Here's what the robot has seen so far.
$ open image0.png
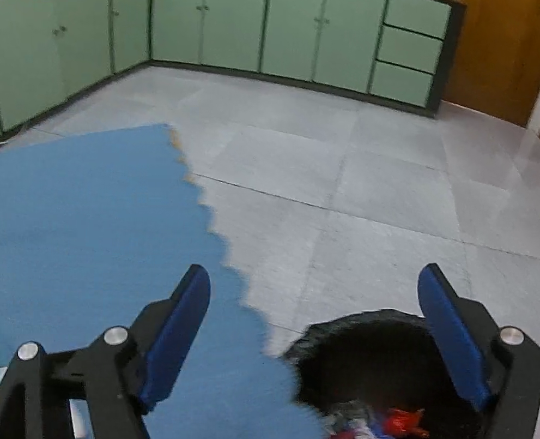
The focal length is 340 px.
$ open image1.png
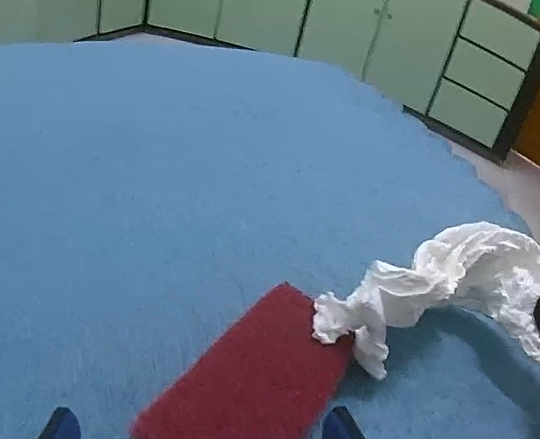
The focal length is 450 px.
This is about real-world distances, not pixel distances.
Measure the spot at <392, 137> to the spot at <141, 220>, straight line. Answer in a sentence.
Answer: Going straight from the spot at <392, 137> to the spot at <141, 220> covers 23.7 cm.
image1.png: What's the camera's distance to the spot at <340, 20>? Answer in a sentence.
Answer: The z-distance from the camera to the spot at <340, 20> is 207.1 cm.
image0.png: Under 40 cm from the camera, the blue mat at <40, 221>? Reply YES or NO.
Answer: YES
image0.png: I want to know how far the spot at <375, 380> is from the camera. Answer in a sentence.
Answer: The distance between the lens and the spot at <375, 380> is 51.1 cm.
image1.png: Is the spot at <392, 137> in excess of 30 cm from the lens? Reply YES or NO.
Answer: YES
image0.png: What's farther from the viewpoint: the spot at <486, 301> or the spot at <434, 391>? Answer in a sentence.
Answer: When the spot at <486, 301> and the spot at <434, 391> are compared by camera distance, the farther is the spot at <486, 301>.
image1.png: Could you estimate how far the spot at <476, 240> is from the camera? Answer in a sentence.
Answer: The spot at <476, 240> lies at roughly 17.4 cm from the camera.
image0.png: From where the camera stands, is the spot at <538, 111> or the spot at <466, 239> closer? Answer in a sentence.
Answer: Of the spot at <538, 111> and the spot at <466, 239>, the shallower in depth is the spot at <466, 239>.
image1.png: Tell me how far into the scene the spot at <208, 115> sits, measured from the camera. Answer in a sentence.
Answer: The range from the camera to the spot at <208, 115> is 30.9 cm.
